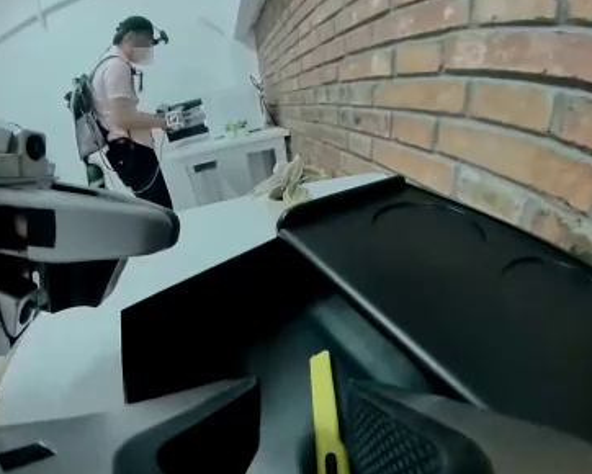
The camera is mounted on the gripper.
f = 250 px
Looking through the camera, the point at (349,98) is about 55.8 cm away.
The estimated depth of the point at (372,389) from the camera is 8.0 cm.
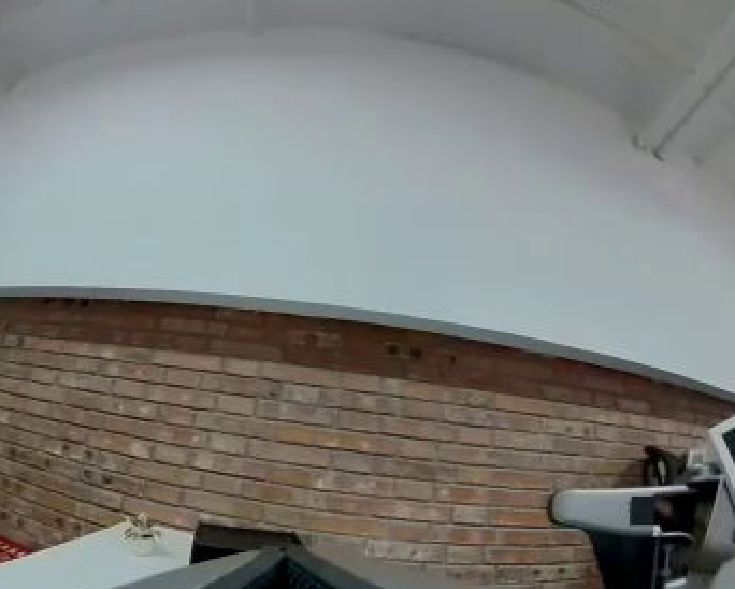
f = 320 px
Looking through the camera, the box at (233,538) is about 52.2 cm away.
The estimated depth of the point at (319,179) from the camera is 106.3 cm.
